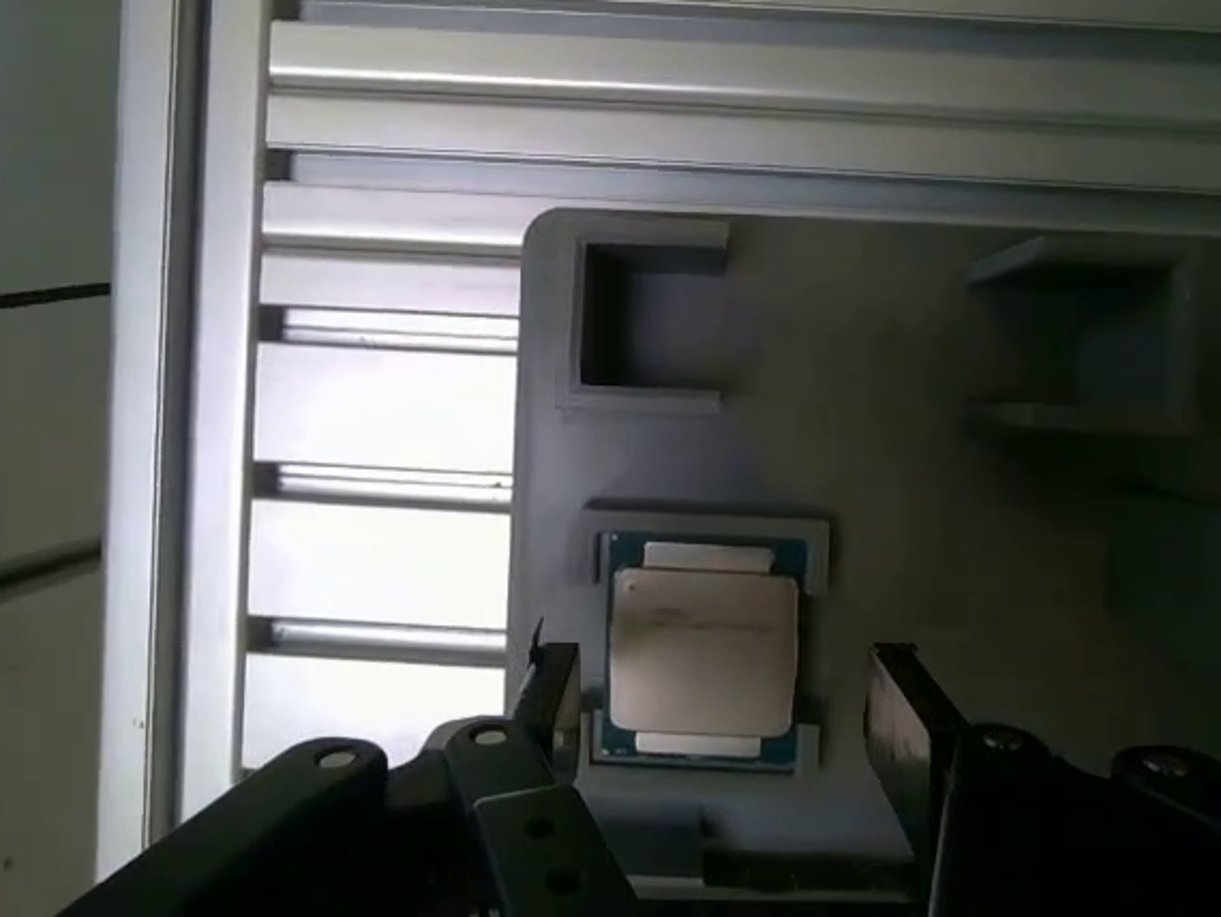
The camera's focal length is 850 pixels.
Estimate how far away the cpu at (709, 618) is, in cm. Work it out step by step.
Real size ≈ 5.5 cm
Edge pixels: (703, 766), (713, 535)
Size in pixels = √((713 − 703)² + (766 − 535)²) = 231 px
Distance = focal length × real size / size in pixels = 850 × 5.5 / 231 = 20.2 cm
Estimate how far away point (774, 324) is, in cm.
20.3
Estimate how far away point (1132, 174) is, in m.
0.207
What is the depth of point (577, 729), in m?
0.140
